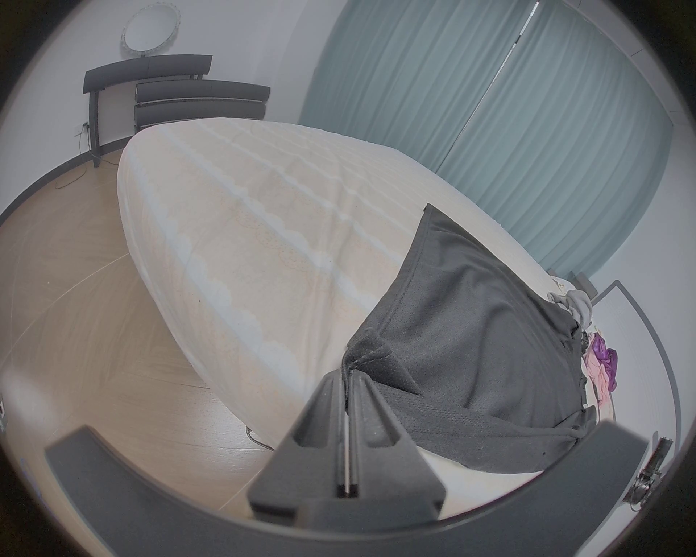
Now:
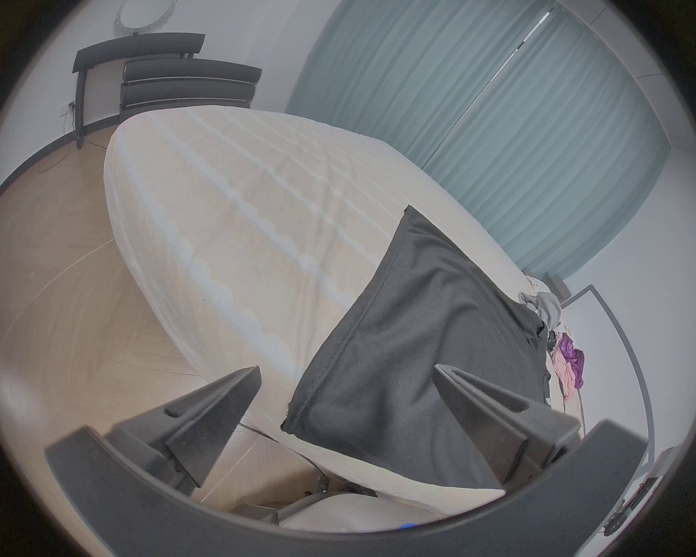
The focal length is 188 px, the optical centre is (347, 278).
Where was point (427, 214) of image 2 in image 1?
[448, 213]
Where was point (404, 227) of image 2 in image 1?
[426, 225]
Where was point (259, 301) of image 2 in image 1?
[262, 301]
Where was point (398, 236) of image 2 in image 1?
[420, 234]
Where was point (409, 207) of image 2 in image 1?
[429, 205]
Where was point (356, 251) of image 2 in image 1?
[375, 247]
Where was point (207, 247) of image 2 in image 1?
[206, 243]
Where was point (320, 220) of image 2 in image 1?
[335, 216]
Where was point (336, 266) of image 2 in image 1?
[354, 263]
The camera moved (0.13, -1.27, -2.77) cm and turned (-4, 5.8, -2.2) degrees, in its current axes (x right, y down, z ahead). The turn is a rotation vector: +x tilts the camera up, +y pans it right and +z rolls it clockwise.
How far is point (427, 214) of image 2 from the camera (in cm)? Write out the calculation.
In image 1: (448, 213)
Lens distortion: too large to triangulate
Estimated depth ~ 46.8 cm
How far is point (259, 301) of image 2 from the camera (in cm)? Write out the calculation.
In image 1: (262, 301)
Lens distortion: small
Corrected for the turn = (262, 301) rotated by (4, -5.8, 2.2) degrees = (238, 285)
Parallax in x = 238 - 259 = -21 px
Pixels from centre = 238 - 347 = -109 px
Depth = (focal length * move right - pixels from centre * move ahead) / parallax = (188 * 0.13 - (-109) * (-2.77)) / (-21) = (24.44 - 301.93) / (-21) = -277.49 / (-21) = 13.2 cm
